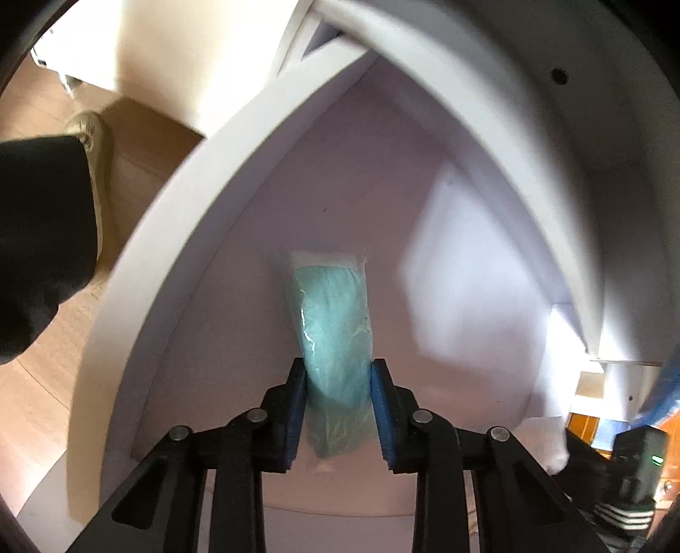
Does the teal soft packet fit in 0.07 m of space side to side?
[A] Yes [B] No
[A] Yes
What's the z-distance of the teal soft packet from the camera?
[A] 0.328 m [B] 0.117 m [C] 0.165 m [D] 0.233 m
[B] 0.117 m
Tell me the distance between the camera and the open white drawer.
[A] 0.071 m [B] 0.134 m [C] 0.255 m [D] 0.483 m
[A] 0.071 m
